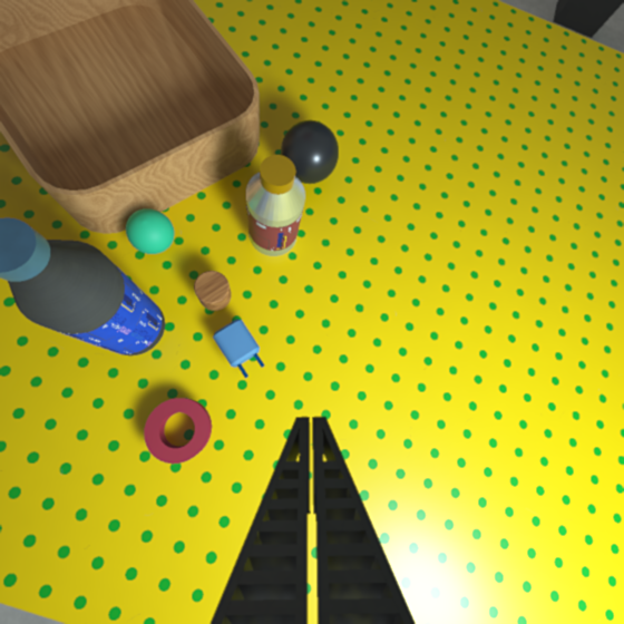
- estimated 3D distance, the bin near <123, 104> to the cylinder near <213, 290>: 10.5 in
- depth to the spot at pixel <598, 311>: 17.8 in
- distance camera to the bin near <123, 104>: 16.8 in
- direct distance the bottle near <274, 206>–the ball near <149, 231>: 5.1 in
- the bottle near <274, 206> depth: 12.6 in
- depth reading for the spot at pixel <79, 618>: 12.0 in
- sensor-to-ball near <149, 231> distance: 13.8 in
